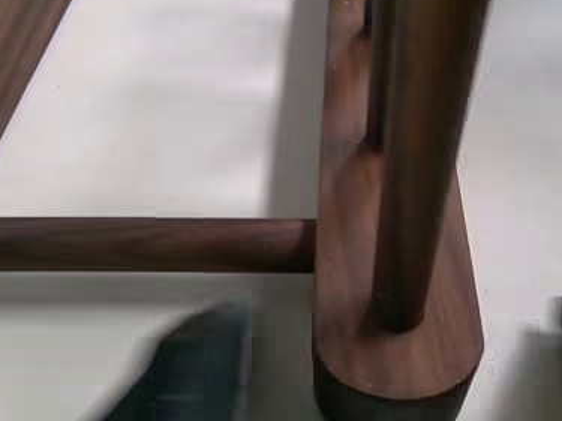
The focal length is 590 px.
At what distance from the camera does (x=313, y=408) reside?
0.308 ft

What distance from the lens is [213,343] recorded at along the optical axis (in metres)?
0.088

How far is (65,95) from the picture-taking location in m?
0.160

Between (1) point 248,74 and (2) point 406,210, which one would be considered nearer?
(2) point 406,210

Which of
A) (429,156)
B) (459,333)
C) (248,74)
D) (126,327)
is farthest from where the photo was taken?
(248,74)

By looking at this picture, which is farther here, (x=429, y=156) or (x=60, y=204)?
(x=60, y=204)

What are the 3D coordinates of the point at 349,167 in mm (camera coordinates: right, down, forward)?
(12, -8, 105)

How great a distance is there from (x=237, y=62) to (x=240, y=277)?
0.075m

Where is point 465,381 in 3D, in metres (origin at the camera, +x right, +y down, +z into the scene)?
(0.025, 0.023, 0.077)

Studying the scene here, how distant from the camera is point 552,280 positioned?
0.108 metres

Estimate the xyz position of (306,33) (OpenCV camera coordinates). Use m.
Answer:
(0.008, -0.050, 0.174)

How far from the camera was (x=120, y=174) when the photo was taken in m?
0.137

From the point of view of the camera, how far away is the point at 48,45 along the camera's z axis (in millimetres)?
177

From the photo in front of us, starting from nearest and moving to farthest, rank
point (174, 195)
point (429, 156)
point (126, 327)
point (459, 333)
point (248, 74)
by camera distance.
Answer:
point (429, 156)
point (459, 333)
point (126, 327)
point (174, 195)
point (248, 74)

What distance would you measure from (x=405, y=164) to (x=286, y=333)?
2.02 inches

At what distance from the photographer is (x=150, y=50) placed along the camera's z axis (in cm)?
17.3

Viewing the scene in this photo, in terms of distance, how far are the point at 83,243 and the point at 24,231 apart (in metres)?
0.011

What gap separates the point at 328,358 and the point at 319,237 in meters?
0.022

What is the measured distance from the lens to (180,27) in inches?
7.11

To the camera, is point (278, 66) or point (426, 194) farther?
point (278, 66)

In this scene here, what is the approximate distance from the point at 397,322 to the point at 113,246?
52 millimetres

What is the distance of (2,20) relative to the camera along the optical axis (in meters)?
0.160

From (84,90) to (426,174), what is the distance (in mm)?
122
